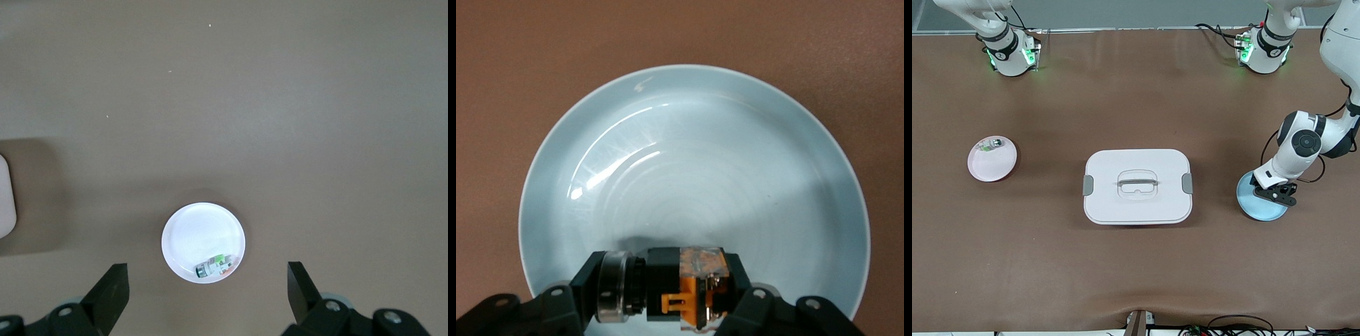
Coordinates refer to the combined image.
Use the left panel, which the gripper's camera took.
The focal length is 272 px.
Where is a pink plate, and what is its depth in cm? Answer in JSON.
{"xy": [203, 241], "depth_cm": 60.2}
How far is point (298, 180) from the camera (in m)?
0.60
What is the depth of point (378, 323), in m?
0.09
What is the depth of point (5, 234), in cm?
56.4
